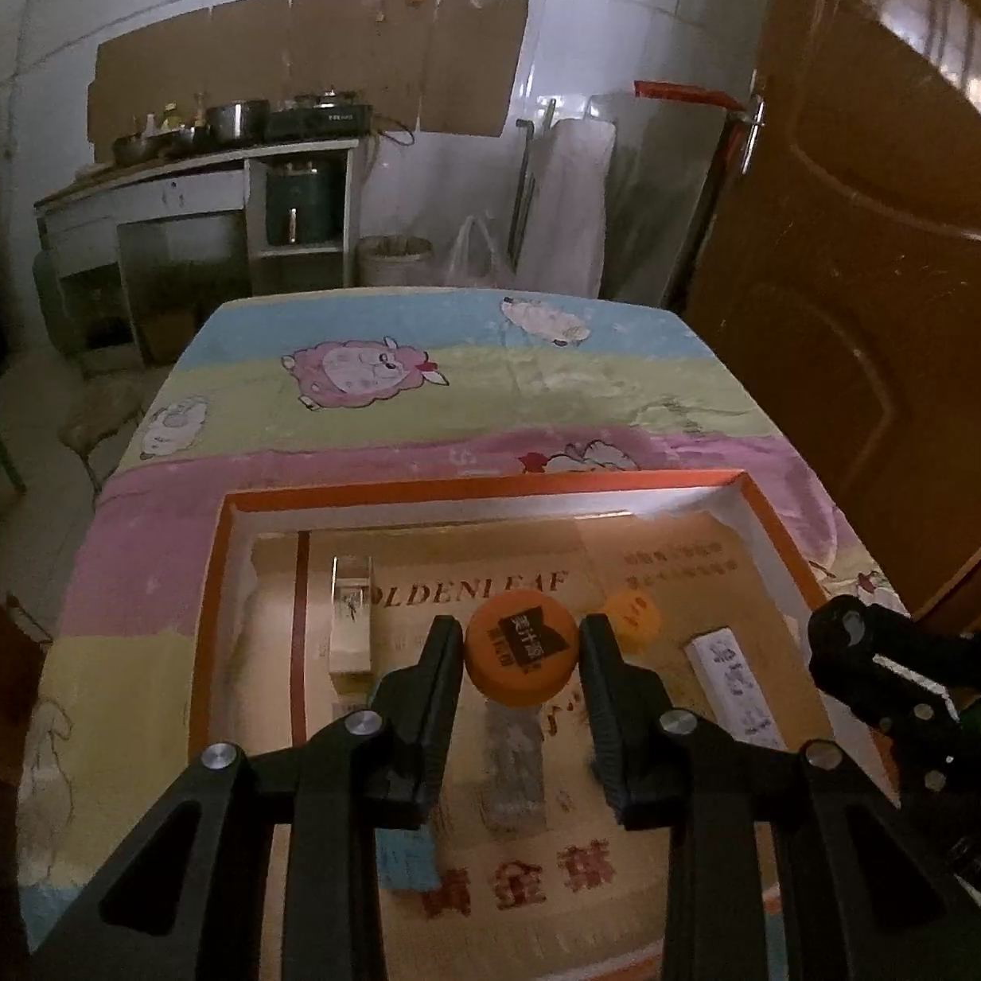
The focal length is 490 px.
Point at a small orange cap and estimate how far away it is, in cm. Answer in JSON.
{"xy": [631, 620], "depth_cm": 21.8}
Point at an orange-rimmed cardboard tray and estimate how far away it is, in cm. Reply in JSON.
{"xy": [480, 490], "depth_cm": 24.9}
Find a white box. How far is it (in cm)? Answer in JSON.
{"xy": [733, 682], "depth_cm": 20.3}
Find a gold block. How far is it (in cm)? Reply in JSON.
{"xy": [352, 624], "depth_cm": 18.8}
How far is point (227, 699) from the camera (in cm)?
16.8
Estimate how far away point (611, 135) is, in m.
1.016
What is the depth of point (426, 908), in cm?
13.1
